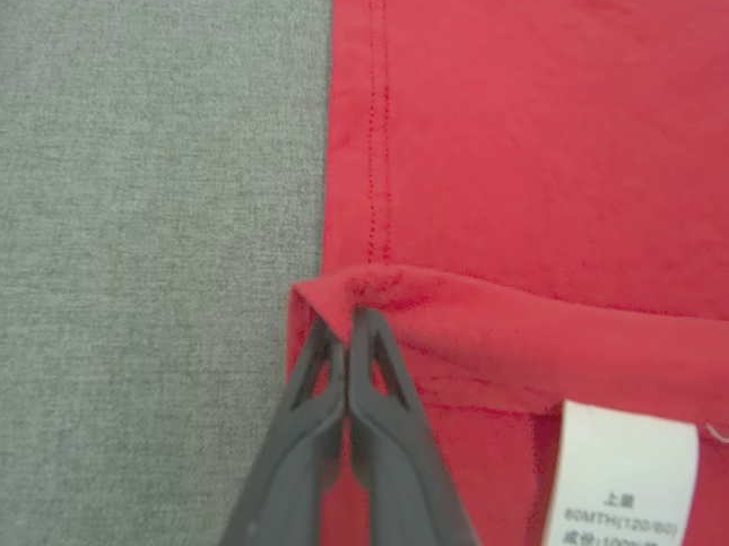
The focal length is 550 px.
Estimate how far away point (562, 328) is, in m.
0.111
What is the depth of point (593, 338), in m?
0.110
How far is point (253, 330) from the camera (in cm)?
13.2
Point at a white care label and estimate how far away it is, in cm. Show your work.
Position in the image: (619, 488)
Edges: (555, 484), (691, 505)
Size in the image = sqrt((691 - 555)^2 + (505 - 484)^2) = 138 px
True size: about 2.5 cm
Depth = focal length * true size / size in the image = 550 * 2.5 / 138 = 10.0 cm
